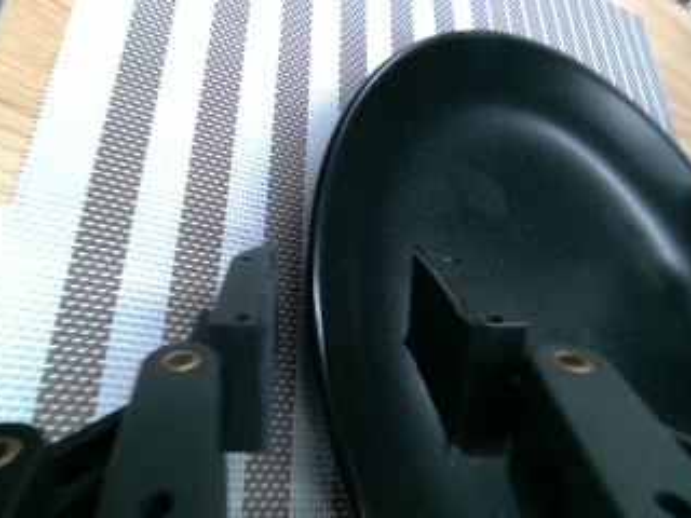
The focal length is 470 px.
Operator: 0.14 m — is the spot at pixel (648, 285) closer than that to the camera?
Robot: no
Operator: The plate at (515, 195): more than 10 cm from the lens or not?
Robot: yes
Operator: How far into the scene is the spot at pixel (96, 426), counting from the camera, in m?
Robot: 0.064 m
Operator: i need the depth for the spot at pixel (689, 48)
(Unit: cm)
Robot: 34.0 cm
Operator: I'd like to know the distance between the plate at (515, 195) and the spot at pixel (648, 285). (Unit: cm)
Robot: 7.1 cm
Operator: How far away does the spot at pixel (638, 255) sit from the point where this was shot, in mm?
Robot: 201 mm
